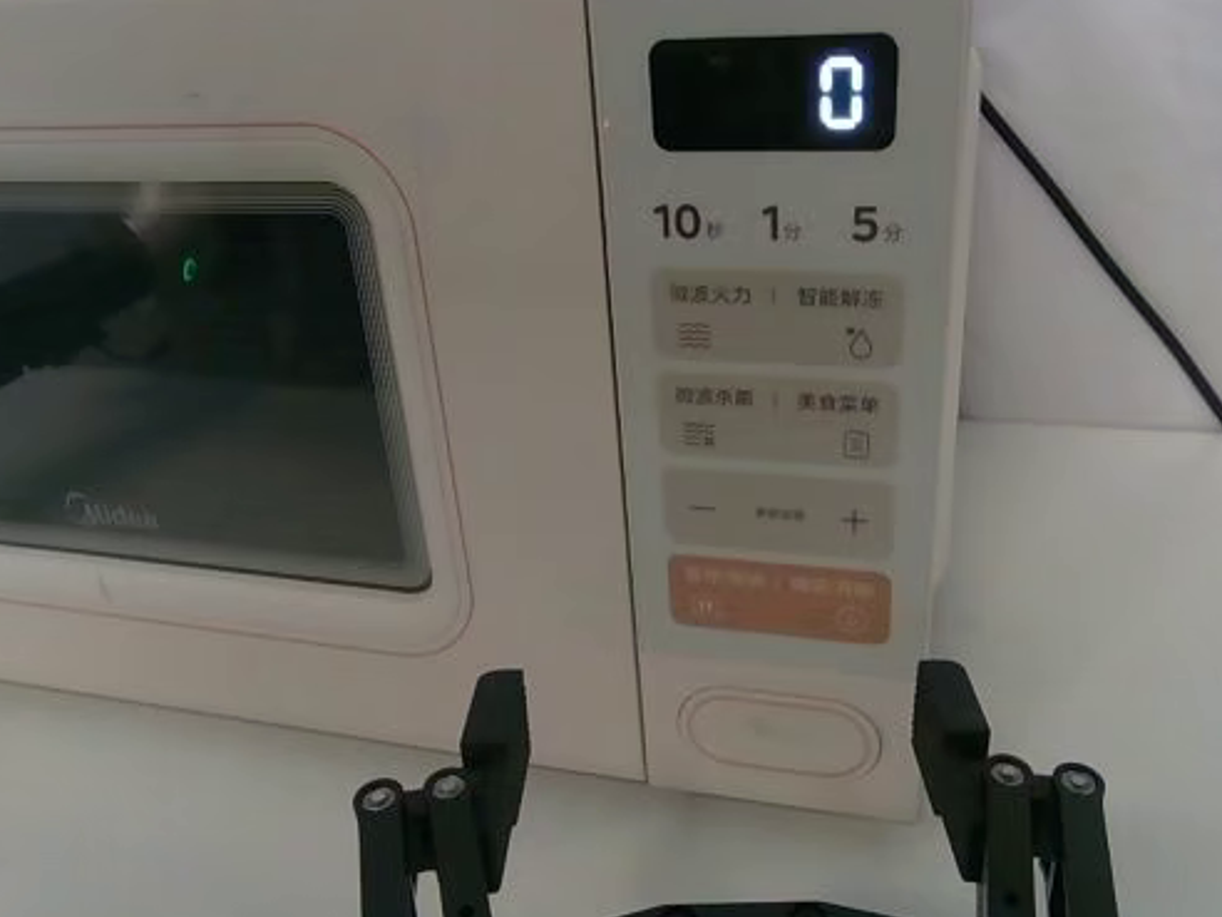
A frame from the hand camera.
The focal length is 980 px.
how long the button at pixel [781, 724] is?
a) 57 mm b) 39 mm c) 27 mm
a) 57 mm
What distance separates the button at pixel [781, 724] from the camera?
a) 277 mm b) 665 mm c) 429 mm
a) 277 mm
